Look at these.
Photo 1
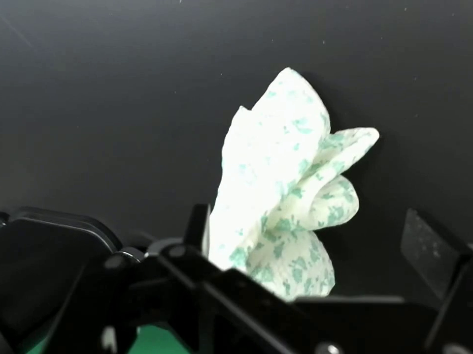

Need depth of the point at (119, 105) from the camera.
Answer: The z-distance from the camera to the point at (119, 105) is 47.6 centimeters.
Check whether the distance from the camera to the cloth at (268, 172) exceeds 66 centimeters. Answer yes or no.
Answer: No.
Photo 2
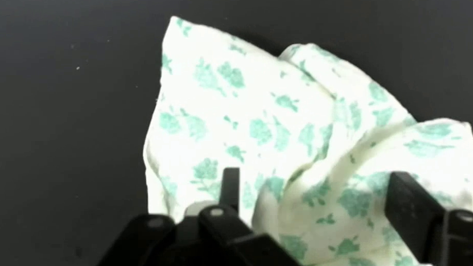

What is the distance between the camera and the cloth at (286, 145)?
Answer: The camera is separated from the cloth at (286, 145) by 17.1 centimeters.
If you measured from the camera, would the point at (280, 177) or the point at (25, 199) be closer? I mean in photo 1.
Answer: Of the point at (280, 177) and the point at (25, 199), the lower depth value goes to the point at (280, 177).
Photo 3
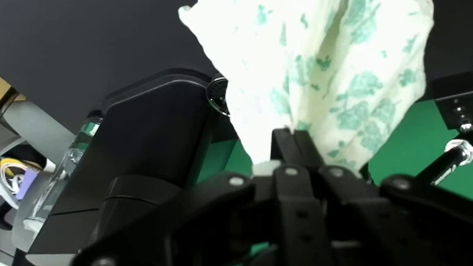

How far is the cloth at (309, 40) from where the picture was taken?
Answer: The camera is separated from the cloth at (309, 40) by 16.4 centimeters.
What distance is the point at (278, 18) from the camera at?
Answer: The point at (278, 18) sits 16.5 centimeters from the camera.
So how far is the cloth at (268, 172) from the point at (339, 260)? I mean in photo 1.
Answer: Taking depth into account, the cloth at (268, 172) and the point at (339, 260) are 19.9 centimeters apart.
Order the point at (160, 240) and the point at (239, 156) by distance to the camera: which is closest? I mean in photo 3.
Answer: Between the point at (239, 156) and the point at (160, 240), the nearer to the camera turns out to be the point at (160, 240).
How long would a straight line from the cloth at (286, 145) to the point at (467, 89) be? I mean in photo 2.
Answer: A string stretched from the cloth at (286, 145) to the point at (467, 89) would measure 10.9 centimeters.
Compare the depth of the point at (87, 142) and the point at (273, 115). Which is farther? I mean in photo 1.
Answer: Comparing the point at (273, 115) and the point at (87, 142), the more distant object is the point at (87, 142).
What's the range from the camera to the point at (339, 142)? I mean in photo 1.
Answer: Measured from the camera, the point at (339, 142) is 32.9 centimeters away.
